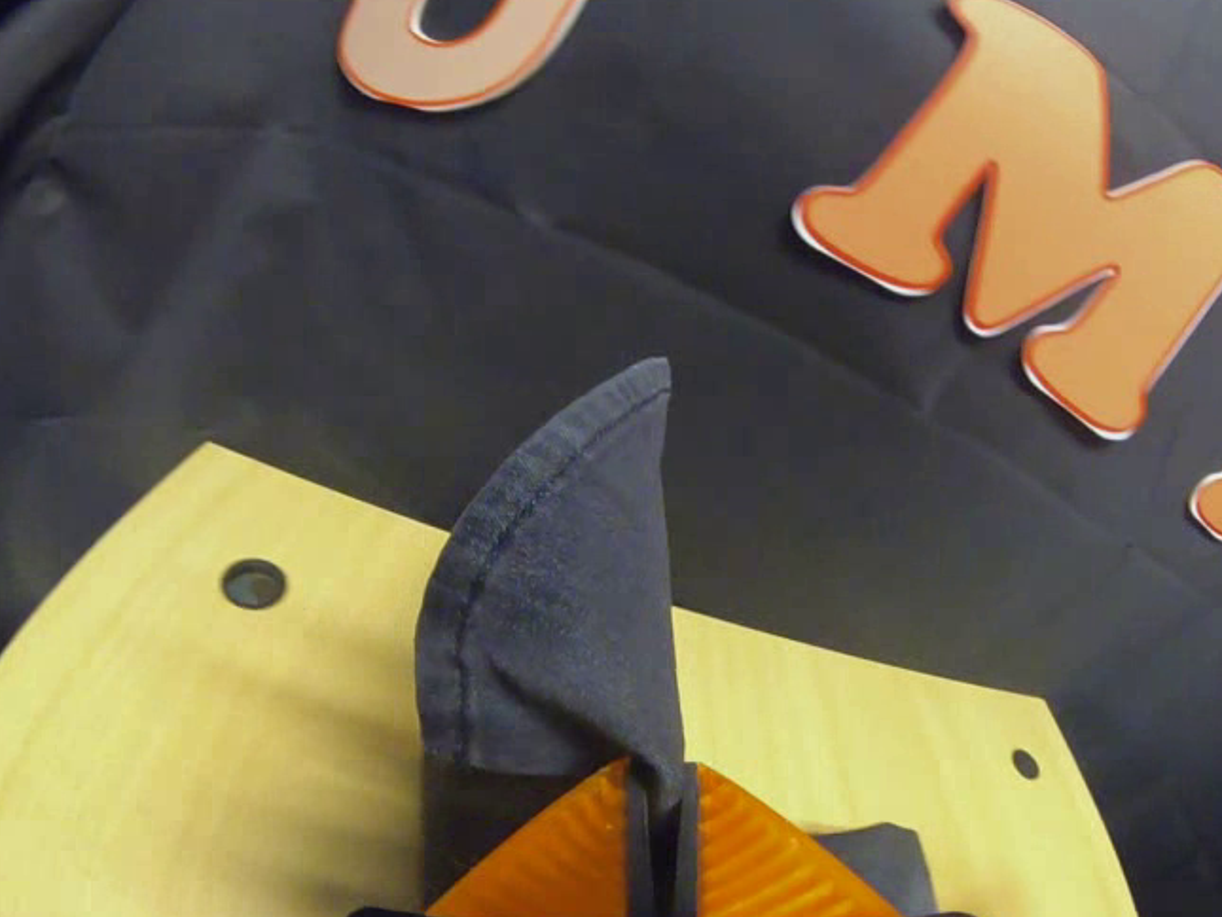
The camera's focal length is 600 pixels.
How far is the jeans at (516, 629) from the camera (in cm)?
13.9
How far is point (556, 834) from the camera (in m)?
0.099
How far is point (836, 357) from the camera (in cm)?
43.4
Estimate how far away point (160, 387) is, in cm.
46.7
